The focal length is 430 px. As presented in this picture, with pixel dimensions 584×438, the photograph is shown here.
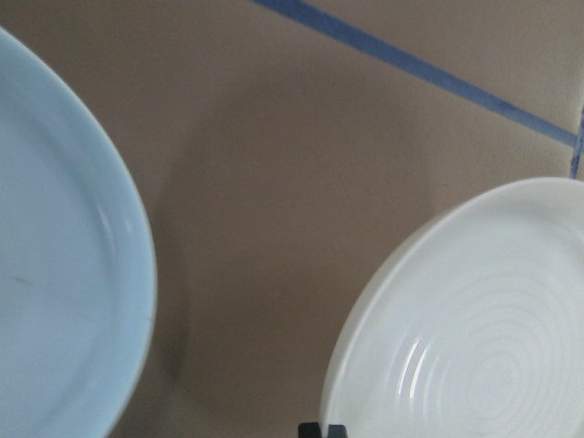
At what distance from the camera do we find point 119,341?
0.537 ft

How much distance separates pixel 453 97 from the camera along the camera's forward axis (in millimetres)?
272

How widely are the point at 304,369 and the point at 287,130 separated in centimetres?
12.9

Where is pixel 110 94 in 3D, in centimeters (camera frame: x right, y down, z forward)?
(-7.2, -5.3, 17.2)

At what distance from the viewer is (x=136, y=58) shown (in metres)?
0.174

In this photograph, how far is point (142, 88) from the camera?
17.7 cm

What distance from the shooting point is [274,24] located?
8.02 inches

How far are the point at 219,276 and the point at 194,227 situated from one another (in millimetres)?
27

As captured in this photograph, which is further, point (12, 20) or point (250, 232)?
point (250, 232)

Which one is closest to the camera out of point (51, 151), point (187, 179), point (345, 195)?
point (51, 151)

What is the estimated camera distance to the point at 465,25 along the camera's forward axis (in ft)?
0.881

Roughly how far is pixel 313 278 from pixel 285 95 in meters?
0.097

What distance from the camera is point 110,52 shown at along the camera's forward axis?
0.556 feet

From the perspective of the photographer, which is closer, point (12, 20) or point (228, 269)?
point (12, 20)

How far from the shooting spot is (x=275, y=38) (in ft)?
0.670

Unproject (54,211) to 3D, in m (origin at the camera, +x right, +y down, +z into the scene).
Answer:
(-0.087, -0.006, 0.157)

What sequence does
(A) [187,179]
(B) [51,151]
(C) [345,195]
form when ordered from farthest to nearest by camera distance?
(C) [345,195] > (A) [187,179] > (B) [51,151]

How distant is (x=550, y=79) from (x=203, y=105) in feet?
0.900

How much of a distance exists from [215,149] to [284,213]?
4.8 cm

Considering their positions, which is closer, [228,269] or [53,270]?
[53,270]

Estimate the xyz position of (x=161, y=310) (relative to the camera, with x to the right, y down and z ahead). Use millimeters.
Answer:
(-59, 38, 194)

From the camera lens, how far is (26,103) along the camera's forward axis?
144 millimetres

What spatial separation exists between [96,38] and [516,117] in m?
0.275
